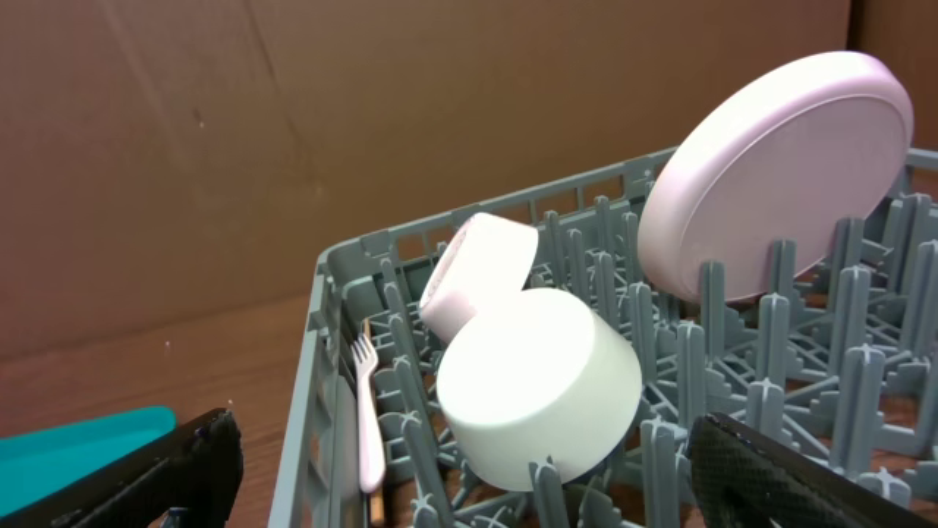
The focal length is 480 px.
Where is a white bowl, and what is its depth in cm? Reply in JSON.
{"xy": [535, 389], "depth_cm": 23.5}
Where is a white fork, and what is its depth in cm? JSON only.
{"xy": [367, 426], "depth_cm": 32.1}
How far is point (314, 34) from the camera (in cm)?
51.7
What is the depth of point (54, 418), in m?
0.492
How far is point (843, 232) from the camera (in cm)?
32.8
